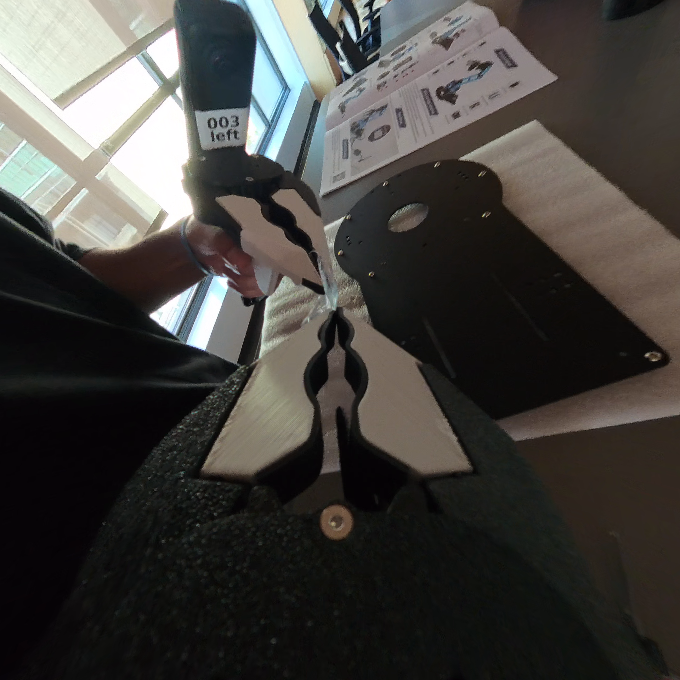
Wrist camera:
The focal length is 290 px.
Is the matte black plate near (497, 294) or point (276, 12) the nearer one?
the matte black plate near (497, 294)
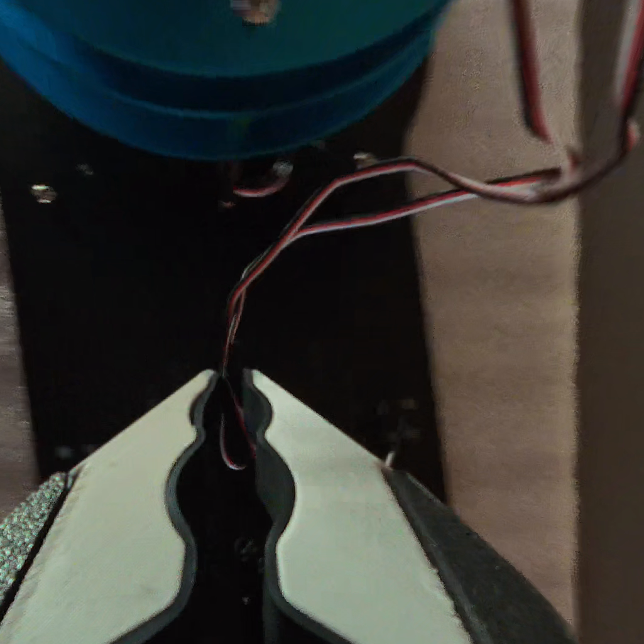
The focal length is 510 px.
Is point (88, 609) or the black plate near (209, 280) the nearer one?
point (88, 609)
